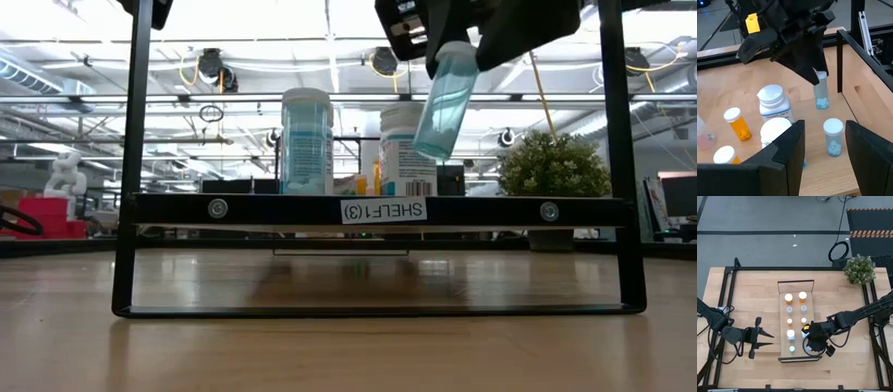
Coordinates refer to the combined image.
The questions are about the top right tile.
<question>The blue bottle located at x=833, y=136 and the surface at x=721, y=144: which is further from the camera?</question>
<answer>The surface at x=721, y=144.</answer>
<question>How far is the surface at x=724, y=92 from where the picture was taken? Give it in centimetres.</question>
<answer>53.4cm.</answer>
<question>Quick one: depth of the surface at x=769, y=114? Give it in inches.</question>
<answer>10.9in.</answer>
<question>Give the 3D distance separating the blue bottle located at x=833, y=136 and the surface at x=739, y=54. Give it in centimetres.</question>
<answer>16.4cm.</answer>
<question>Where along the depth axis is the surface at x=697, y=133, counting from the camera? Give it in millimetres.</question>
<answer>297mm.</answer>
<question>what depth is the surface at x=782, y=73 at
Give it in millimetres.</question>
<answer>562mm.</answer>
